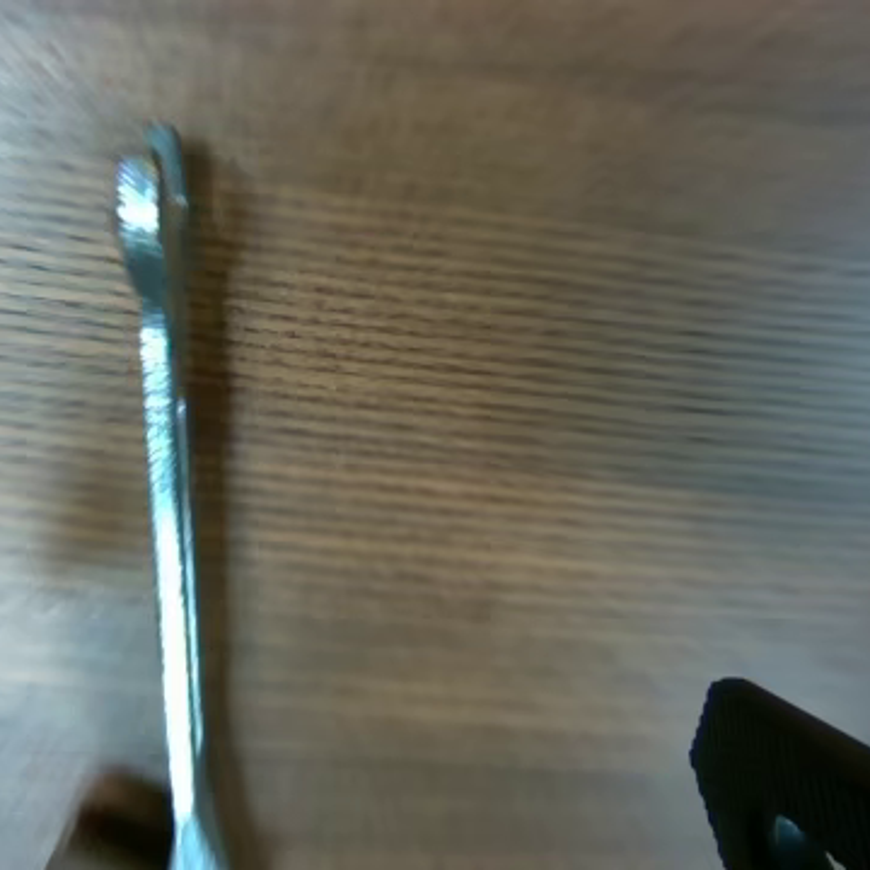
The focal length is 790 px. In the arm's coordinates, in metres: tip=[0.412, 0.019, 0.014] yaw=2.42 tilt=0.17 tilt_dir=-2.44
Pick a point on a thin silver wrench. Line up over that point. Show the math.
Thin silver wrench: pixel (155, 264)
Spot straight below the gripper: (326, 605)
Offset right in the picture ≈ -0.019 m
Offset up in the picture ≈ 0.052 m
Picture right, in the arm's axes = (cos(yaw), sin(yaw)) = (cos(2.42), sin(2.42)) = (-0.751, 0.661)
Picture up, in the arm's axes = (-sin(yaw), cos(yaw)) = (-0.661, -0.751)
Move = offset right * picture right + offset up * picture up = -0.019 * (-0.751, 0.661) + 0.052 * (-0.661, -0.751) = (-0.020, -0.052) m
New position = tip + move = (0.412, 0.019) + (-0.020, -0.052) = (0.392, -0.033) m
Distance to move = sqrt((-0.020)^2 + (-0.052)^2) = 0.056 m
Lined up already (within 0.02 m)? 0.056 >= 0.02, so no
